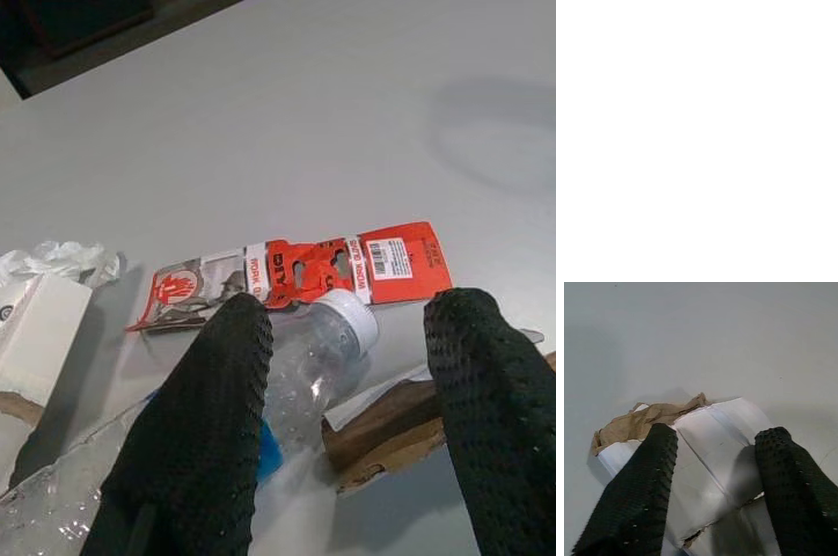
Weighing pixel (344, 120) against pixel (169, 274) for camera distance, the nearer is pixel (169, 274).
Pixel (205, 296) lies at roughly 0.253 metres from the camera.
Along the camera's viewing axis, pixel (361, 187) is 0.287 metres out.
